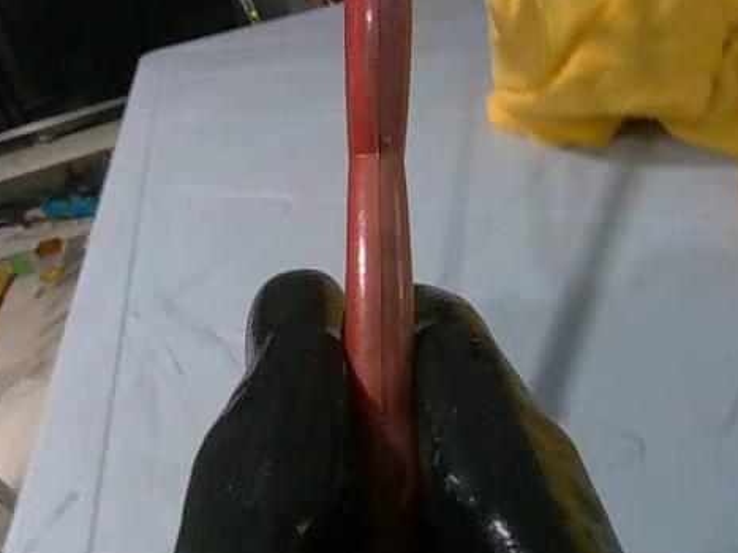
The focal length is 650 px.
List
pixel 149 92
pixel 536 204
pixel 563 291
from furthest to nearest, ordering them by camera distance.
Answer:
pixel 149 92 → pixel 536 204 → pixel 563 291

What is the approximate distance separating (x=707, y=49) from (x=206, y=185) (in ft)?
0.917

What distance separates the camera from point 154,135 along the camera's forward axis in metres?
0.518

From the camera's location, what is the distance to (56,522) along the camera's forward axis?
0.207 m

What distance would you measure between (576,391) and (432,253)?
0.100 meters

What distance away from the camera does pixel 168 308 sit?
0.296m

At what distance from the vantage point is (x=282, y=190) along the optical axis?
376 mm

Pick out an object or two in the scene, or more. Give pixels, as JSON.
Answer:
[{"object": "hanger bar", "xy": [376, 131]}]

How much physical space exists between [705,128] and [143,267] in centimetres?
28.3

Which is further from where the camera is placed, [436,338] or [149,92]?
[149,92]

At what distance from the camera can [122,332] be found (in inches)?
11.37

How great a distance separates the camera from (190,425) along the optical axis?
23.1cm

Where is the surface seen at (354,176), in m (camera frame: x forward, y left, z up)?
(0.083, 0.002, 0.013)

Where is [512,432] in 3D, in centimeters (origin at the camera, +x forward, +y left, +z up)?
(6.2, -1.3, -1.5)

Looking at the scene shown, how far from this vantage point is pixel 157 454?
0.223 meters

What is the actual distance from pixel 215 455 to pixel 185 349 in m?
0.217

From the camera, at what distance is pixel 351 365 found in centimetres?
7.2

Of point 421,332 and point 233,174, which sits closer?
point 421,332
